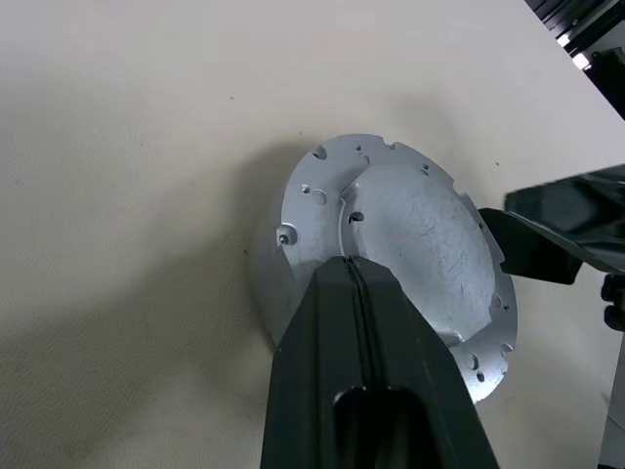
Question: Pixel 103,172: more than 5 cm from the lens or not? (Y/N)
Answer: Y

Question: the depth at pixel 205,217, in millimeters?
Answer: About 128 mm

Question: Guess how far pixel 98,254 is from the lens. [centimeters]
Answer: About 10.6 cm

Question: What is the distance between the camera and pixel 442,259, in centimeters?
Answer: About 12.6 cm

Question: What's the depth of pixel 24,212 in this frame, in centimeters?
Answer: About 10.0 cm

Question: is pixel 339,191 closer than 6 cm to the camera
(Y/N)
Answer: N

